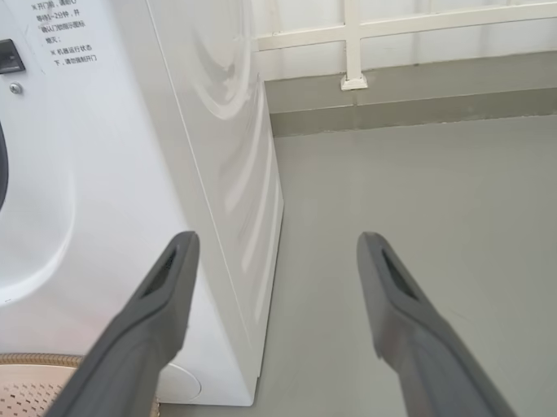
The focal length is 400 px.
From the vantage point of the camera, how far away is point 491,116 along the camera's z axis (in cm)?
102.7

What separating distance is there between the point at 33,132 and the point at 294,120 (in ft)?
2.79

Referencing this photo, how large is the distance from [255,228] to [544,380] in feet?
1.34

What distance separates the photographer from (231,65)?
0.48 meters

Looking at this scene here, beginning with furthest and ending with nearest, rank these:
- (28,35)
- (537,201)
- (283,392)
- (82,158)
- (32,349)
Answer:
1. (537,201)
2. (283,392)
3. (32,349)
4. (82,158)
5. (28,35)

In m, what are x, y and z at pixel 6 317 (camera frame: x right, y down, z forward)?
(-0.293, 0.118, 0.413)

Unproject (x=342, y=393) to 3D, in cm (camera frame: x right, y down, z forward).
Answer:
(8.0, 23.9, 51.3)

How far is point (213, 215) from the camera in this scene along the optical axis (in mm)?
375

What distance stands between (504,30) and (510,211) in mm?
696

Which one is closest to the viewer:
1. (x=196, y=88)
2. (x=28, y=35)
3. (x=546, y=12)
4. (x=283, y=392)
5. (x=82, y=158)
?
(x=28, y=35)

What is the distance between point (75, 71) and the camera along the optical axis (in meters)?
0.24

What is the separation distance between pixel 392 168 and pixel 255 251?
0.48 meters

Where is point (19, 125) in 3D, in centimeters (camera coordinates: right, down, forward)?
(-19.6, -6.2, 29.1)

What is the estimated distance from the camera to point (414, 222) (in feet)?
2.50

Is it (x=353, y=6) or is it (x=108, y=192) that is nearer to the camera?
(x=108, y=192)

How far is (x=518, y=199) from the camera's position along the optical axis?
2.526 feet

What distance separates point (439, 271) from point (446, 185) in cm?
24.6

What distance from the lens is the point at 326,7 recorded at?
1.09 metres

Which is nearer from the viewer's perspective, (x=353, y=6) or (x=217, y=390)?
(x=217, y=390)

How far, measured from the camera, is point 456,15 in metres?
1.03

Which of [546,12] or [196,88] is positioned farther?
[546,12]

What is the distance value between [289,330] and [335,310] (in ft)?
0.25

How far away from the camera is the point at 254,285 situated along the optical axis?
20.92 inches
